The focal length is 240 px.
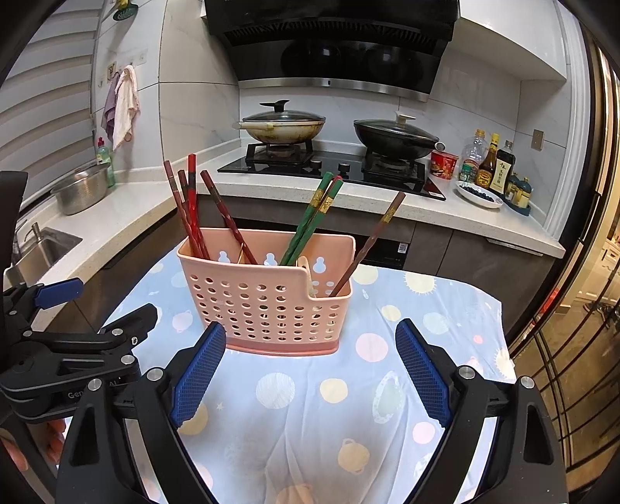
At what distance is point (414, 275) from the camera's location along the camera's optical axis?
0.42m

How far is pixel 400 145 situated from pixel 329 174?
23.19 inches

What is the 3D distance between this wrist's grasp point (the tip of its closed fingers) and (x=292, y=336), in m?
0.16

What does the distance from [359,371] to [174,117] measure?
2.968 feet

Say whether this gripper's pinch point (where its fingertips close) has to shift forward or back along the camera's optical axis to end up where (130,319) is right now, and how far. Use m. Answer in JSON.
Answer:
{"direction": "back", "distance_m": 0.019}

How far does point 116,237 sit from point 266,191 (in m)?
0.41

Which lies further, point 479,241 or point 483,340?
point 479,241

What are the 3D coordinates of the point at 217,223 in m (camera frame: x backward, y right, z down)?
(-0.752, -0.314, -0.126)

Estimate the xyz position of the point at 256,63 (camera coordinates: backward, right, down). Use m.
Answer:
(-0.783, -0.247, -0.879)

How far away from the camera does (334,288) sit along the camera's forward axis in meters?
0.28

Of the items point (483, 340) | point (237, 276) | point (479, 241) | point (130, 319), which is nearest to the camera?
point (130, 319)

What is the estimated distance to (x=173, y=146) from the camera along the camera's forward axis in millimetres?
674

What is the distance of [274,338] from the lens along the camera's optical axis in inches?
10.91

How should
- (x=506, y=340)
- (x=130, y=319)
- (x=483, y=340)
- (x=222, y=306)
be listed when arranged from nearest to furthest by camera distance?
(x=130, y=319), (x=222, y=306), (x=483, y=340), (x=506, y=340)

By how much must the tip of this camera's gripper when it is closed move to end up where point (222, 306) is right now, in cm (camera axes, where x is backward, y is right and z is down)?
(-12.1, -10.0, 1.4)

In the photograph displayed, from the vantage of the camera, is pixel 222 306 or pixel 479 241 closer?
pixel 222 306

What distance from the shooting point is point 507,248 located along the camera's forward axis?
577mm

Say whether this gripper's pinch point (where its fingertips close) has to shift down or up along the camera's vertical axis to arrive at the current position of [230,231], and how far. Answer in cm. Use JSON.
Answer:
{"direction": "up", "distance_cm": 7.0}

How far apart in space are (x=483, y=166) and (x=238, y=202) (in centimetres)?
99.9

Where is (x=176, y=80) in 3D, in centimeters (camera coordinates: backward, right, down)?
(-54.9, -46.7, -62.2)

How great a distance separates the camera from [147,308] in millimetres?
130

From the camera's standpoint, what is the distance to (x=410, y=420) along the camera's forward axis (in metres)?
0.22

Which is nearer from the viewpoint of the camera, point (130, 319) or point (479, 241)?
point (130, 319)

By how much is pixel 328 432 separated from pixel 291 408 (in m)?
0.05

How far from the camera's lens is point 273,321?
259mm

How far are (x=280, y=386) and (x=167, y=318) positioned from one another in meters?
0.21

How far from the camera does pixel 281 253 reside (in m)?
0.28
